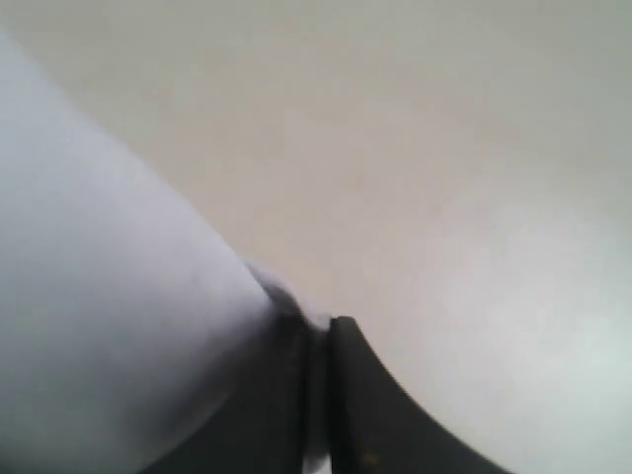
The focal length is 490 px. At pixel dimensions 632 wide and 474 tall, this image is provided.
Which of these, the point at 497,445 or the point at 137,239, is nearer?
the point at 137,239

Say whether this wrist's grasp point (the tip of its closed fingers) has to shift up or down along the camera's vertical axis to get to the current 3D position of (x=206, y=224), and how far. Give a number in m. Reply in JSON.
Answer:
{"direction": "up", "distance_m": 0.032}

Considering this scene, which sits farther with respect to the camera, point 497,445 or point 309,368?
point 497,445

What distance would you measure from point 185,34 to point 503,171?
0.099 meters

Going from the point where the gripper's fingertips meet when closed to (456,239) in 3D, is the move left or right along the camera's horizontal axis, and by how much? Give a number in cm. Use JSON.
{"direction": "right", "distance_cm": 4.1}

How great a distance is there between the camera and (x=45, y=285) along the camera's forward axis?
4.26 inches

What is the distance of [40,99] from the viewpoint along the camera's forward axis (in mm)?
109

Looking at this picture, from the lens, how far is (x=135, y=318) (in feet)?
0.374

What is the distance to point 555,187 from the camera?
0.156 metres

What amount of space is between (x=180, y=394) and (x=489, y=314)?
95mm

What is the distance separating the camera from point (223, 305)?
0.395 feet

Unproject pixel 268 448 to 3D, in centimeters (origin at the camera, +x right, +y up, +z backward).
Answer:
(-0.6, -3.1, -6.6)

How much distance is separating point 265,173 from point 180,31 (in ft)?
0.130

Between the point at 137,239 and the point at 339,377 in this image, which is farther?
the point at 137,239

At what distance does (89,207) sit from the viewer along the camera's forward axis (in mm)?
111

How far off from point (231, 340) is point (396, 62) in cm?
8.6

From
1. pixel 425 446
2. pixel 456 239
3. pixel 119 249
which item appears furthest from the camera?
pixel 456 239

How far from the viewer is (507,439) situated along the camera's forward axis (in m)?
0.160

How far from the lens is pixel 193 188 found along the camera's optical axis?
4.81 inches

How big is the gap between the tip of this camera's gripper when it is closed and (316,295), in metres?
0.019

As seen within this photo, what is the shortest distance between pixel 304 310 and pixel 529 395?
0.085 meters

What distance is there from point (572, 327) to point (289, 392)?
12.2 centimetres

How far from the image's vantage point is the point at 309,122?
13.0 centimetres

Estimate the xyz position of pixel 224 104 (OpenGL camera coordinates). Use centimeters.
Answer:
(-2.3, 2.8, -12.2)

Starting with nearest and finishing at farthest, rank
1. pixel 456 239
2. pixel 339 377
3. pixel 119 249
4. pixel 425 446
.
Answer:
pixel 425 446
pixel 339 377
pixel 119 249
pixel 456 239

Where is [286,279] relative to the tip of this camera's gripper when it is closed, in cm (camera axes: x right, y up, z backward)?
(-0.9, 1.7, -1.2)

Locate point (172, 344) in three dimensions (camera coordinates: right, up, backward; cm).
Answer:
(-3.4, -3.0, -11.6)
